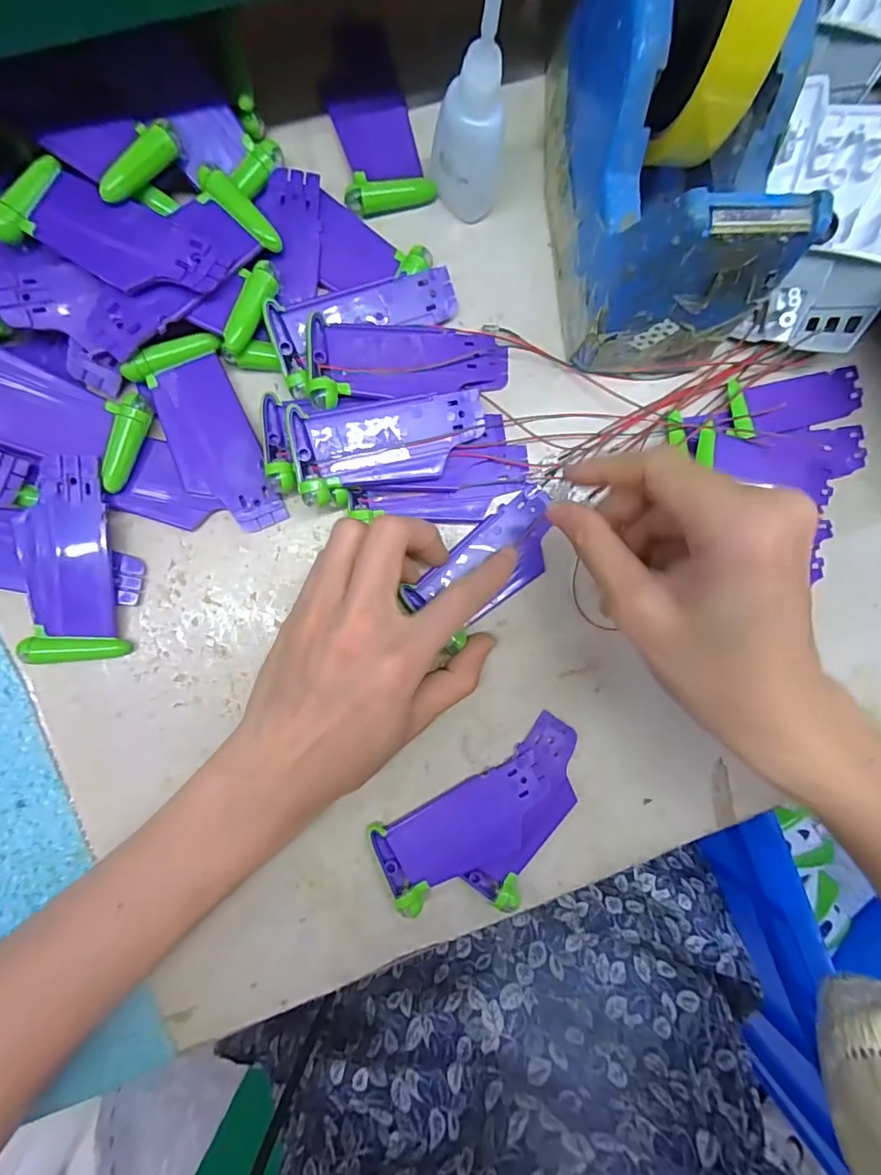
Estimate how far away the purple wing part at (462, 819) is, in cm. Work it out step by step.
Opposite edges: (379, 867), (576, 736)
True size ≈ 11.5 cm
Size in pixels = sqrt((576 - 379)^2 + (867 - 736)^2) = 237 px
Focal length ≈ 510 px
Distance from the camera = focal length * true size / size in pixels = 510 * 11.5 / 237 = 24.7 cm
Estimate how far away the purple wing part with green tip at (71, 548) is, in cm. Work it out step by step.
Opposite edges: (55, 458), (74, 662)
True size ≈ 9.2 cm
Size in pixels = sqrt((74 - 55)^2 + (662 - 458)^2) = 205 px
Distance from the camera = focal length * true size / size in pixels = 510 * 9.2 / 205 = 22.9 cm
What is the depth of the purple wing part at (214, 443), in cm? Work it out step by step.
Opposite edges: (172, 338), (249, 531)
True size ≈ 9.5 cm
Size in pixels = sqrt((249 - 172)^2 + (531 - 338)^2) = 208 px
Distance from the camera = focal length * true size / size in pixels = 510 * 9.5 / 208 = 23.3 cm
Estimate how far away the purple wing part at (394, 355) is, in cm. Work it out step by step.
Opposite edges: (307, 360), (508, 360)
True size ≈ 9.5 cm
Size in pixels = 508 - 307 = 201 px
Distance from the camera = focal length * true size / size in pixels = 510 * 9.5 / 201 = 24.1 cm
